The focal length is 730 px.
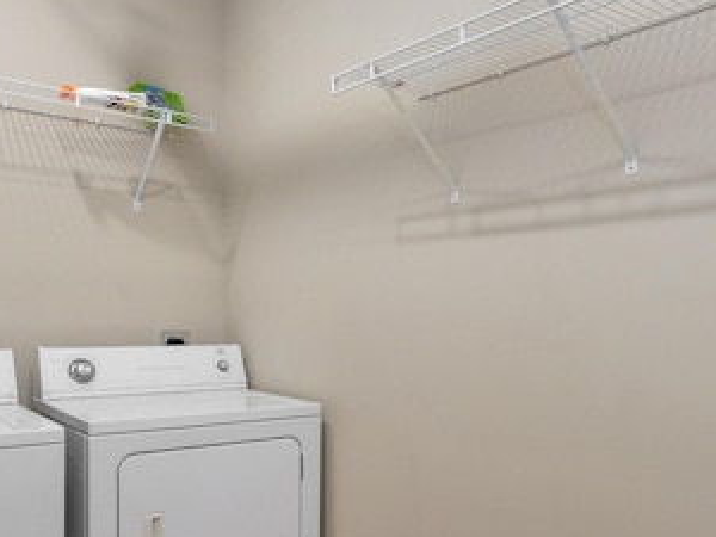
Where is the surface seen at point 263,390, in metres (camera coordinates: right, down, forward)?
(-0.36, 0.48, 2.80)

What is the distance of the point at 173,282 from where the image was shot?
296 cm

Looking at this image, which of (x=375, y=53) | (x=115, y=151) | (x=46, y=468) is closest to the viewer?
(x=46, y=468)

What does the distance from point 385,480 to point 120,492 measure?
78 cm

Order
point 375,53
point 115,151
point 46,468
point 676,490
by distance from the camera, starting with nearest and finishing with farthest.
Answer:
point 676,490, point 46,468, point 375,53, point 115,151

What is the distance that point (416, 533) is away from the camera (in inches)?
83.1

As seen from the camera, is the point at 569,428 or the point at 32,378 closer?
the point at 569,428

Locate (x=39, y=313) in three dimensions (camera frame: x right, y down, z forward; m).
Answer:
(-1.12, 0.17, 2.64)

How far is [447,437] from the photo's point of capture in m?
2.04

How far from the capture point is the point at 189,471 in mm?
2143

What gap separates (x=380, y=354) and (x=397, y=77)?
823mm

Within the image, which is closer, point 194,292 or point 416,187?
point 416,187

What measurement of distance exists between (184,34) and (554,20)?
73.3 inches

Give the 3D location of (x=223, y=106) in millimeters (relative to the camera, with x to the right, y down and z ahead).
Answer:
(-557, -667, 3159)

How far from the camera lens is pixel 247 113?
300 cm

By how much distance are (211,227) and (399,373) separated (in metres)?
1.24

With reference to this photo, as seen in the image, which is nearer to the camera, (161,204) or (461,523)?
(461,523)

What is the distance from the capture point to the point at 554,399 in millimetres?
1742

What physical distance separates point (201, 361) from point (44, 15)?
135cm

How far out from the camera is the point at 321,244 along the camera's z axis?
256 cm

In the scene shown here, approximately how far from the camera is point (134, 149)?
293cm

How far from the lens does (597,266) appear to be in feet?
5.49

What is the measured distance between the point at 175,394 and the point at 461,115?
1.44 meters
